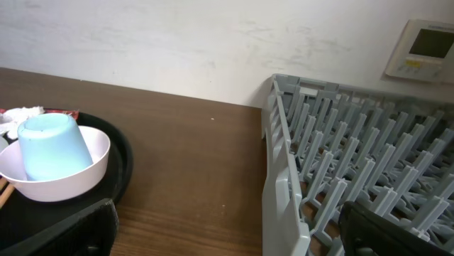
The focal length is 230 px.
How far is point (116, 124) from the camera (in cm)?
46.2
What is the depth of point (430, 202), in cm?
25.7
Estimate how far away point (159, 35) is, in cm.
55.9
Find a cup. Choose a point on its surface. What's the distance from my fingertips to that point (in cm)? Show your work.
Where the fingertips would meet: pixel (224, 211), depth ≈ 9.5 cm
Cup: pixel (54, 149), depth ≈ 26.4 cm
Ahead = object depth - fingertip depth = 26.4 - 9.5 = 16.9 cm
Right of the fingertips ≈ -19.8 cm
Down from the fingertips ≈ -0.9 cm
Straight-line distance = sqrt(ahead^2 + right^2 + down^2) = sqrt(16.9^2 + (-19.8)^2 + (-0.9)^2) = 26.0 cm
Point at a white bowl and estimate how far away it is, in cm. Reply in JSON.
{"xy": [64, 188], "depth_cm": 27.5}
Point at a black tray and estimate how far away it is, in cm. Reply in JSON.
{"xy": [29, 216], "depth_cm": 26.6}
